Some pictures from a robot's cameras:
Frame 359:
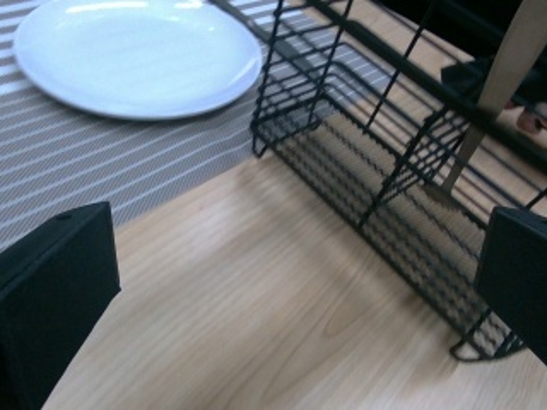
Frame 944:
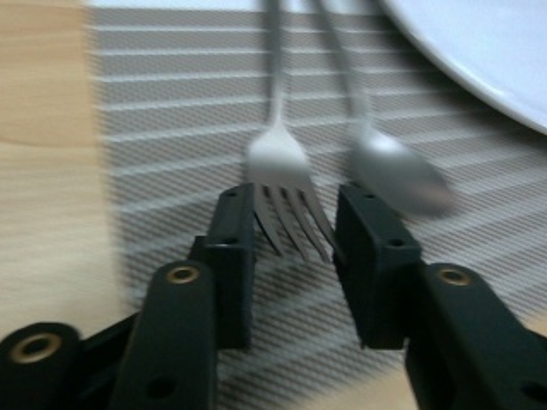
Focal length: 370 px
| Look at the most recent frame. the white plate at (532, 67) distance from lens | 7.6 inches |
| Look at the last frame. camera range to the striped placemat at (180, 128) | 5.0 inches |
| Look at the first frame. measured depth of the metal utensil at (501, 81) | 5.3 inches |
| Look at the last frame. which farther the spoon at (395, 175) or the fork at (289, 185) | the spoon |
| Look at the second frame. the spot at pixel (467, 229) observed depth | 5.5 inches |
